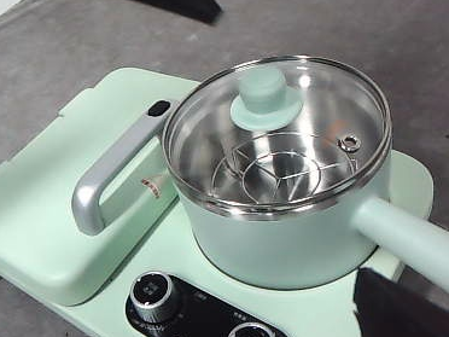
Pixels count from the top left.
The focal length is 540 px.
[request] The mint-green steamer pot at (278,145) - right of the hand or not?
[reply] yes
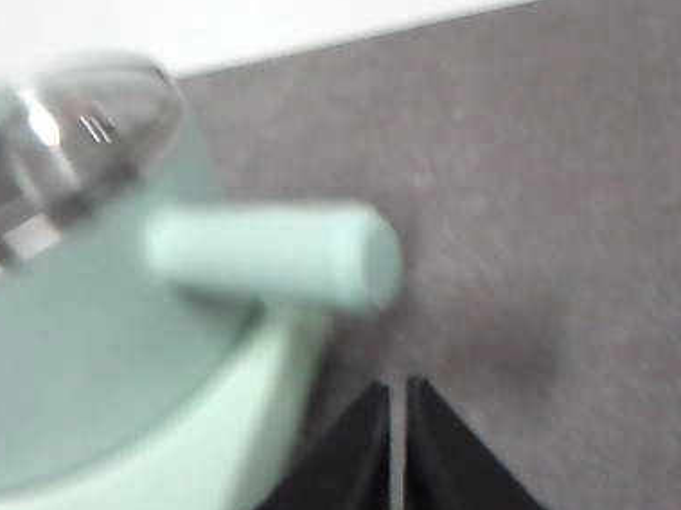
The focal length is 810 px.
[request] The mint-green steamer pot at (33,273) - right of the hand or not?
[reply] no
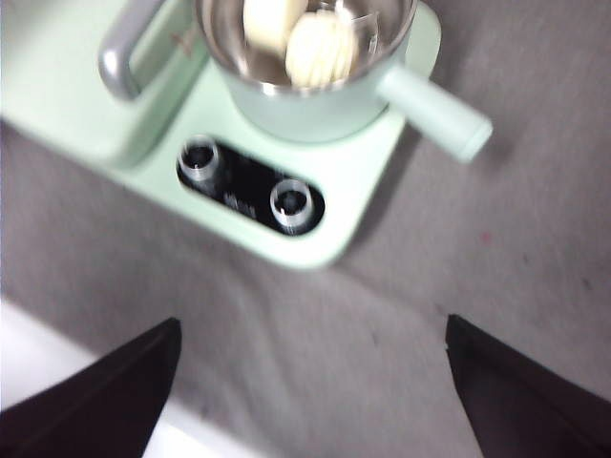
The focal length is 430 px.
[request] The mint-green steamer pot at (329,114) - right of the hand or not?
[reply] yes
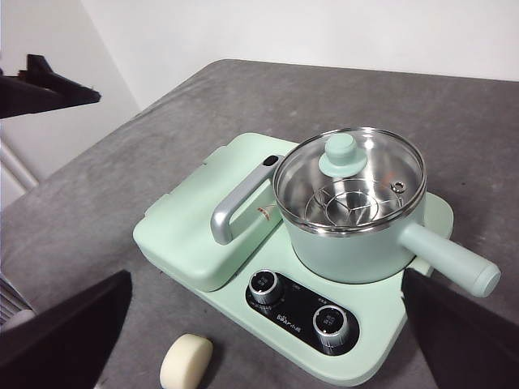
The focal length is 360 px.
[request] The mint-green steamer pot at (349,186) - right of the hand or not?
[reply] yes
